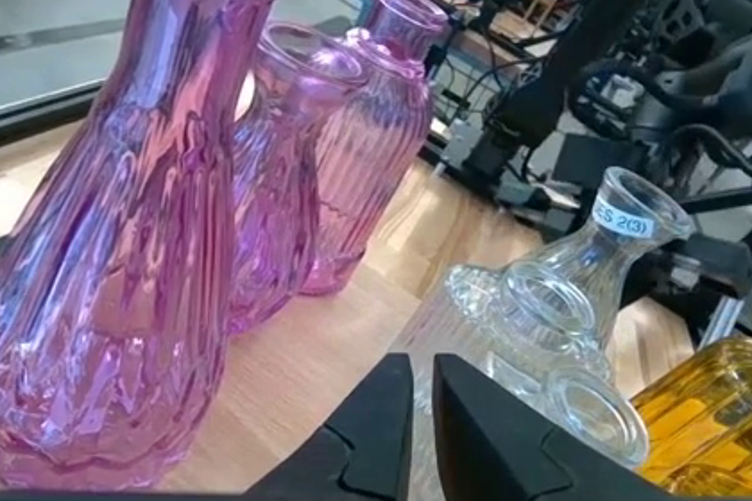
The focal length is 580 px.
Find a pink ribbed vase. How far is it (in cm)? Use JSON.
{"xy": [308, 70], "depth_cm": 17.4}
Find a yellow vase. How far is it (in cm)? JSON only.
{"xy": [742, 416], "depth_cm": 19.4}
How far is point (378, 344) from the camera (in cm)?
26.3
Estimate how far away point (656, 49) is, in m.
0.432
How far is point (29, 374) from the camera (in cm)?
13.6
